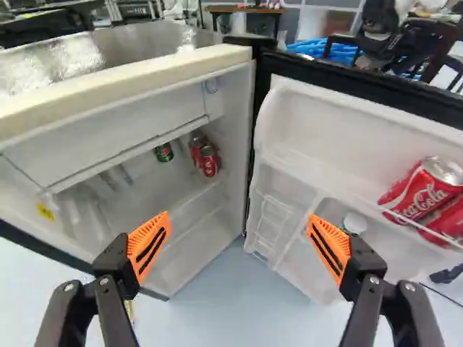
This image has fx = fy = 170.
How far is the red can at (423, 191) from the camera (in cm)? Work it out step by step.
Physical span ~ 5.9 cm
Endpoints: (409, 170), (435, 208)
Span in the image = sqrt((435 - 409)**2 + (208 - 170)**2) = 46 px
Distance from the camera = focal length * physical span / span in the image = 170 * 5.9 / 46 = 21.8 cm
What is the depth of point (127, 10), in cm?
425.2
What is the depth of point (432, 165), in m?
0.219
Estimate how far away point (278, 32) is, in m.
2.506
